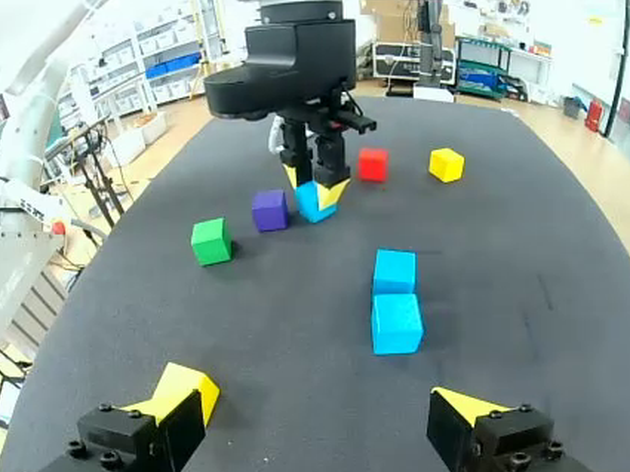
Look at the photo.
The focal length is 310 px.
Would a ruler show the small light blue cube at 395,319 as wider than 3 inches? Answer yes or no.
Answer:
No.
